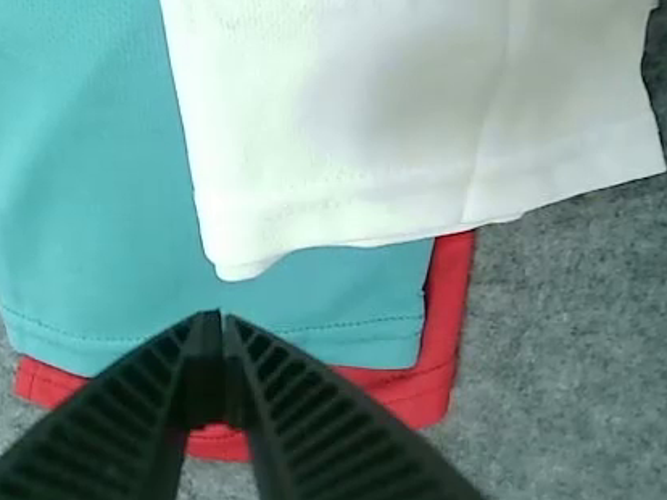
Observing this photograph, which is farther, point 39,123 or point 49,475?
point 39,123

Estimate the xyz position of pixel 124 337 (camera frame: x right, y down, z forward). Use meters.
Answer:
(-0.063, 0.027, 0.217)

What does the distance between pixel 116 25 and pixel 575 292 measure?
0.165 metres

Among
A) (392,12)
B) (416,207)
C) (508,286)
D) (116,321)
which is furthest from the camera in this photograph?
(508,286)

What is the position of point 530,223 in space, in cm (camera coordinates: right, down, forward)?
(6.2, -0.9, 23.7)

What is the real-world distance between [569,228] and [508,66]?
0.073 metres

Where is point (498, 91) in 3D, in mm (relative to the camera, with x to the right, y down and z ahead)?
(41, -40, 185)

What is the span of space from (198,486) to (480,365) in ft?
0.365

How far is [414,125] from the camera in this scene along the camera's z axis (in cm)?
17.9

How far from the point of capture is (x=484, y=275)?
0.242 meters

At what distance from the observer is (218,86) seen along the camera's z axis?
0.525 ft

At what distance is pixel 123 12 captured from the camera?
0.154 m

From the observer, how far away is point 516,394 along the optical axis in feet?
0.831

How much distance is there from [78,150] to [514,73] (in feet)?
0.365

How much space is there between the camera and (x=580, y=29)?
0.195 metres

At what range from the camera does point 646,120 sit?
0.213m

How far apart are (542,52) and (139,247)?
0.116 m

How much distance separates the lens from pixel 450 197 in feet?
0.637

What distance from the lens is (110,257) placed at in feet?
0.647

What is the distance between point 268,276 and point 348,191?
1.52 inches

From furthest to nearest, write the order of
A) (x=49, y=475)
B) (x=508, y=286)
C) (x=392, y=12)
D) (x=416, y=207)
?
(x=508, y=286), (x=416, y=207), (x=392, y=12), (x=49, y=475)

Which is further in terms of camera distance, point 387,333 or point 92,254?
point 387,333

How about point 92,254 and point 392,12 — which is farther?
point 92,254
